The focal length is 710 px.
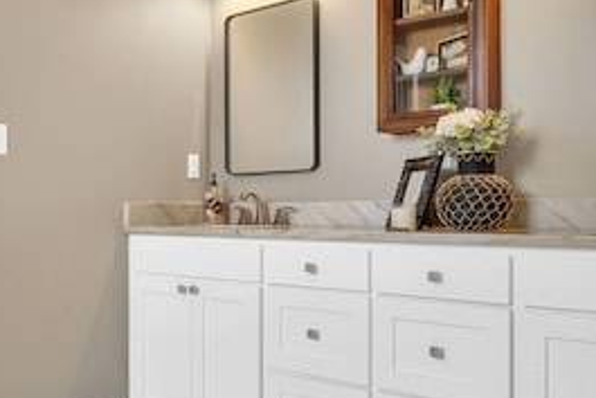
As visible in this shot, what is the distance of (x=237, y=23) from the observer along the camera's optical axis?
3.48 metres

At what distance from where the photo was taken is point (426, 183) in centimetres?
277

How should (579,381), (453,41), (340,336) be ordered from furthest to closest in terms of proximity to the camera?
1. (453,41)
2. (340,336)
3. (579,381)

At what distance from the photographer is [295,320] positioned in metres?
2.57

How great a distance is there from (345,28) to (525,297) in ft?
4.92

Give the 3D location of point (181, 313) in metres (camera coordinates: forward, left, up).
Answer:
(2.88, 0.49, -0.47)

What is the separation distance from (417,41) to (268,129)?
75cm

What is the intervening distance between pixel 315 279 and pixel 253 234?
0.31 m

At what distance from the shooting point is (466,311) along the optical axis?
88.3 inches

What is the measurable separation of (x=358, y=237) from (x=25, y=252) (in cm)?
127

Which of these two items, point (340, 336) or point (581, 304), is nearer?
point (581, 304)

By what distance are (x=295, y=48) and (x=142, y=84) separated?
71 centimetres

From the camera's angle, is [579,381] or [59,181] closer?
[579,381]

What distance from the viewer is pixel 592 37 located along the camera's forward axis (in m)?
2.63

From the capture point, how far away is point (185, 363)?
9.39 feet

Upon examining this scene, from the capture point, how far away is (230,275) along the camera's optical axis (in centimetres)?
273

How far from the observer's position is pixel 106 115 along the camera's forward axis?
300 centimetres

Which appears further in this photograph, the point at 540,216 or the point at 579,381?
the point at 540,216

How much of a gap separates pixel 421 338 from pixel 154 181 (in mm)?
1495

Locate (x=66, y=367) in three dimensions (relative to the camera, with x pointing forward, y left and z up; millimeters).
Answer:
(2798, 952, -696)

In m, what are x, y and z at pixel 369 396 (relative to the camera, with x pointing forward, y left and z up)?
(2.41, -0.22, -0.65)

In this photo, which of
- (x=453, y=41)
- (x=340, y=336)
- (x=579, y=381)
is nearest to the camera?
(x=579, y=381)

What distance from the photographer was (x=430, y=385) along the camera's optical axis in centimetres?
229
